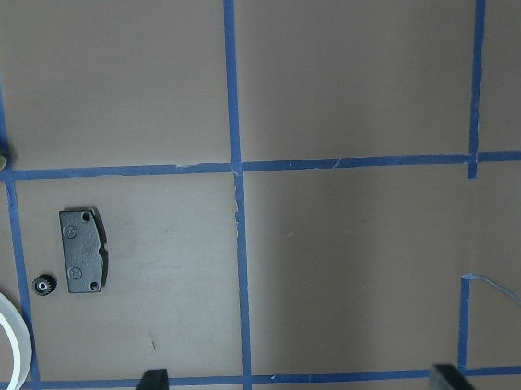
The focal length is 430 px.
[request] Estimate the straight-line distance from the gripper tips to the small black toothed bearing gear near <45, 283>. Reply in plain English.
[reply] Distance from the fingertips to the small black toothed bearing gear near <45, 283>: 38.4 centimetres.
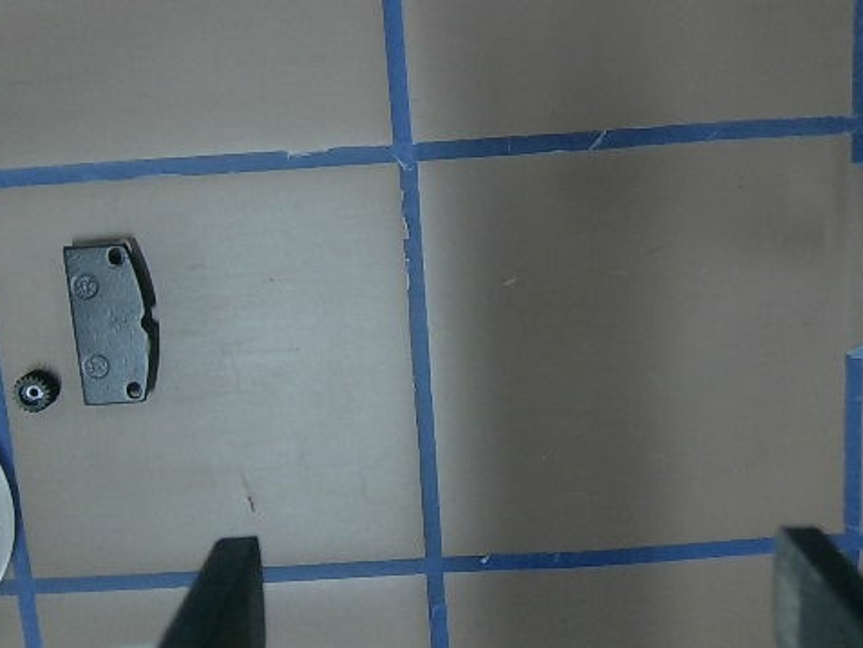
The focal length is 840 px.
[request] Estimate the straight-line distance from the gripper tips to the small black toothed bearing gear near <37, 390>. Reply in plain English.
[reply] Distance from the fingertips to the small black toothed bearing gear near <37, 390>: 39.0 centimetres.
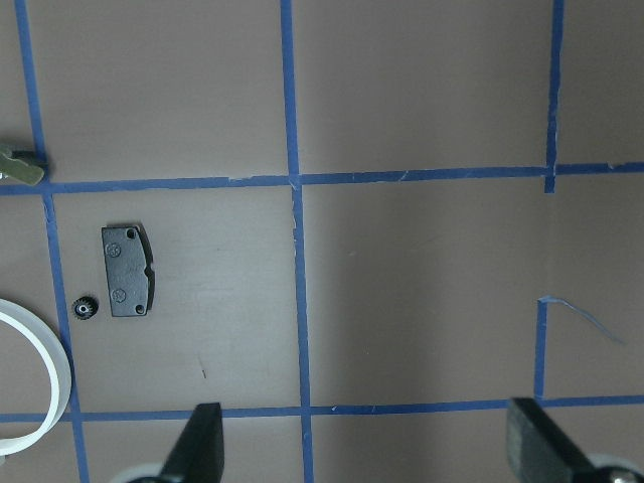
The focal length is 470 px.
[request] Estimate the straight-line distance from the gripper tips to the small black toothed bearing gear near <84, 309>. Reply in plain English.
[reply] Distance from the fingertips to the small black toothed bearing gear near <84, 309>: 39.1 centimetres.
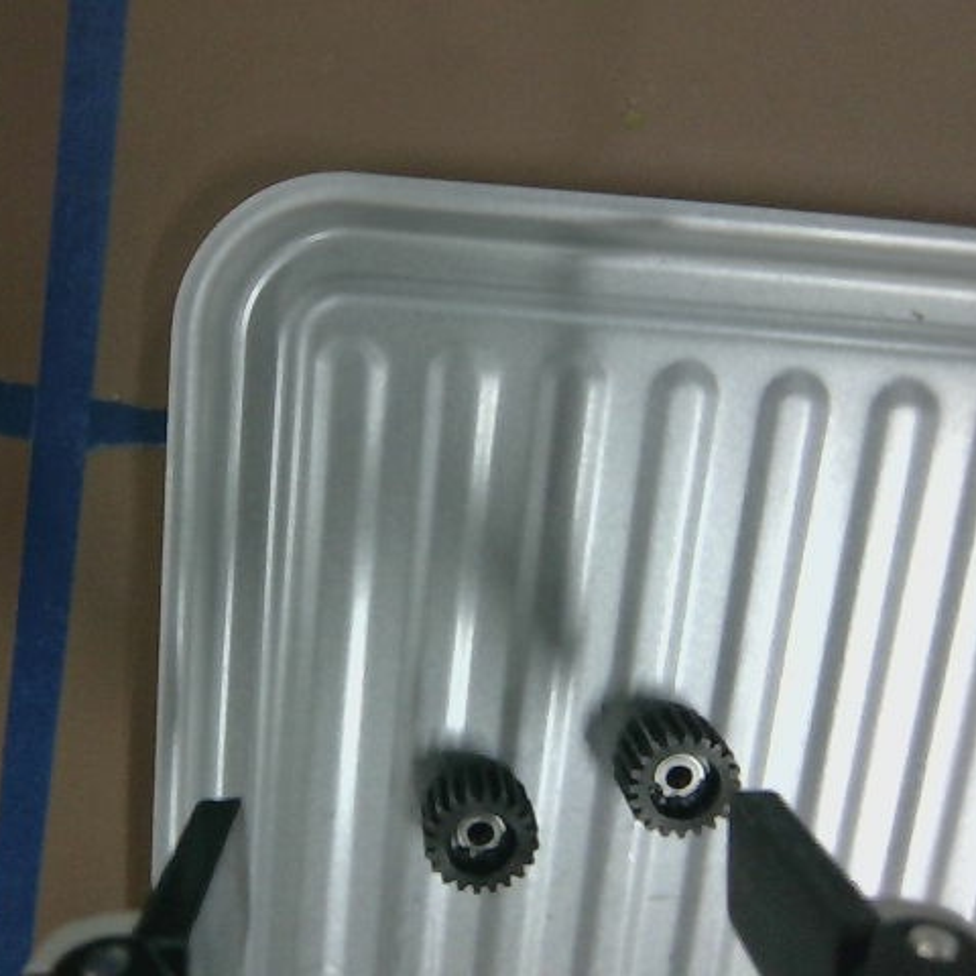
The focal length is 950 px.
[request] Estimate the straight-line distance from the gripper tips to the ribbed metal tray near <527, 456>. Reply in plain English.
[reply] Distance from the fingertips to the ribbed metal tray near <527, 456>: 6.5 centimetres.
